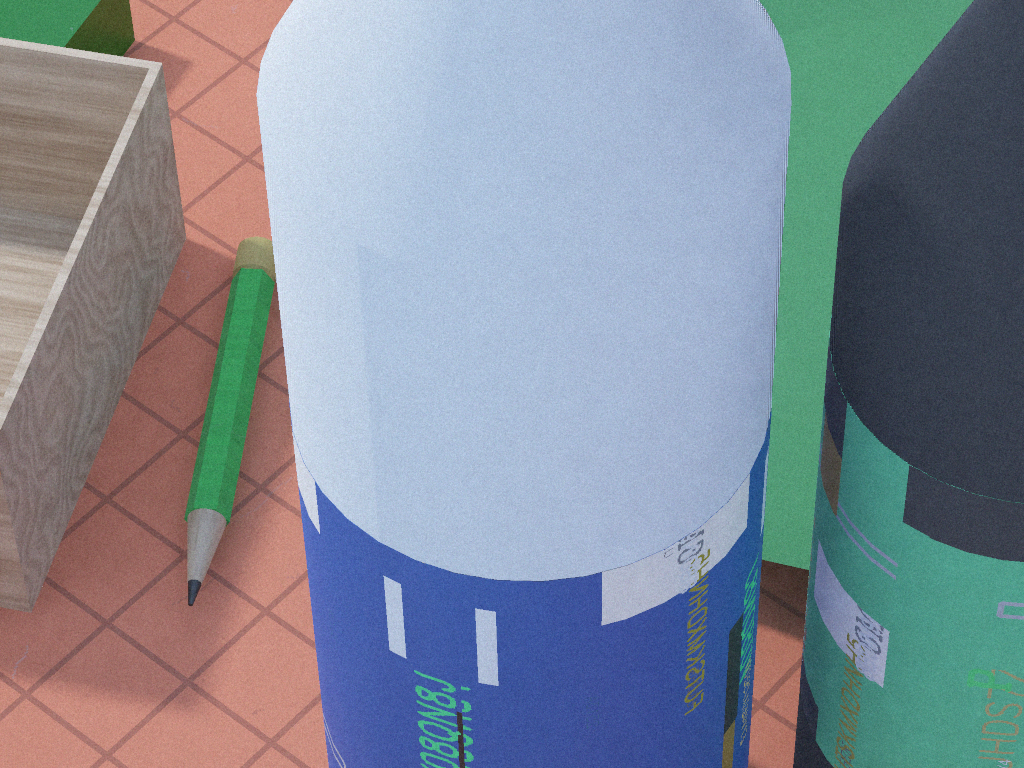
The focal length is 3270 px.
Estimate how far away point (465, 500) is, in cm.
55.3
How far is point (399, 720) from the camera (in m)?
0.614
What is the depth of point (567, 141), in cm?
50.1
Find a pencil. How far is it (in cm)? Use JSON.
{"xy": [228, 406], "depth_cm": 78.5}
